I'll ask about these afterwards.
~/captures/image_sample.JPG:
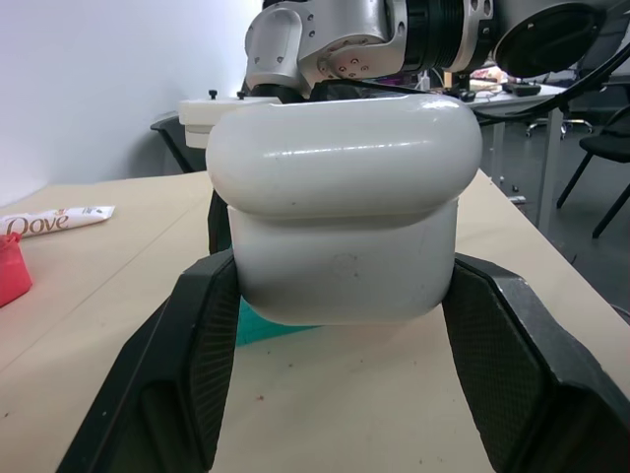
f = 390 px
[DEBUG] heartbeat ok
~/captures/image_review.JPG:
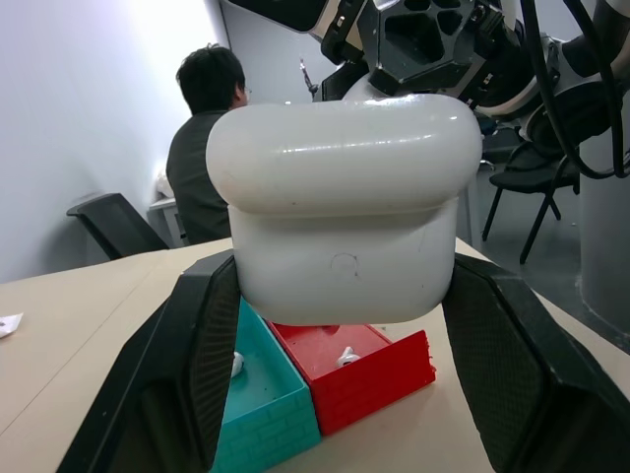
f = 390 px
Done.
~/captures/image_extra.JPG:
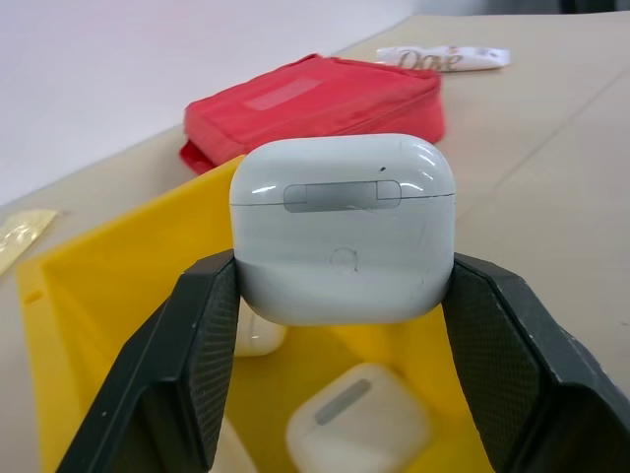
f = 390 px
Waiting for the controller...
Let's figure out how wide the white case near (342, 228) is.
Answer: About 2.0 inches
